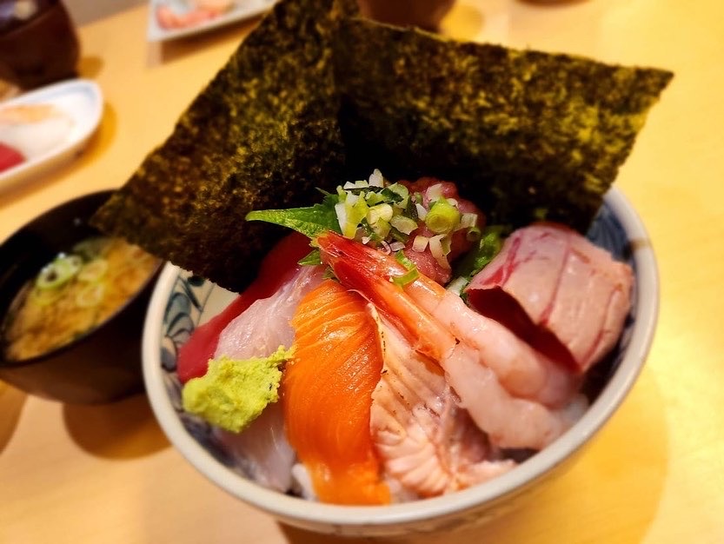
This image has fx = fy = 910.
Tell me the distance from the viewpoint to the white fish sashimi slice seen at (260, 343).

Approximately 27.5 cm

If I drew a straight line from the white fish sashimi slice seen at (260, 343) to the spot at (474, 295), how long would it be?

Approximately 6.6 cm

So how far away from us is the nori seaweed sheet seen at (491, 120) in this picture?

Approximately 27.3 cm

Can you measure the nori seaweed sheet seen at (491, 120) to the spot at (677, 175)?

Approximately 13.3 cm

